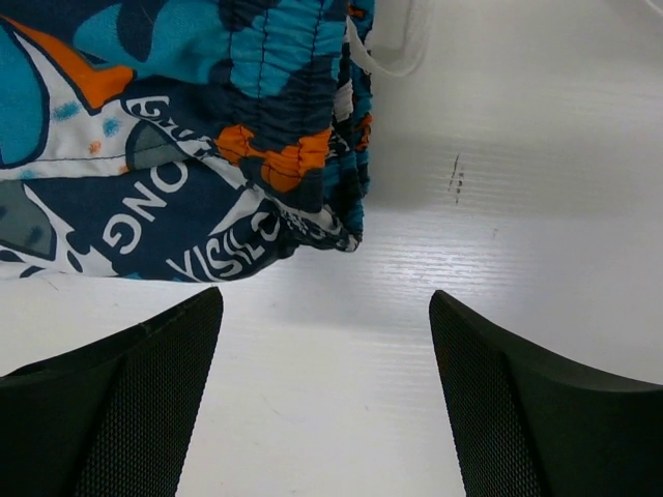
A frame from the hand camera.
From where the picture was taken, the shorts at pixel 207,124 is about 13.9cm away.
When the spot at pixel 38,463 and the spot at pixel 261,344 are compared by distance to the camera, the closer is the spot at pixel 38,463.
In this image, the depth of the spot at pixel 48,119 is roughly 15.2cm.
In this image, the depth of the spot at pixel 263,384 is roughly 22.6cm.
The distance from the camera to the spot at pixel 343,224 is 15.0cm.
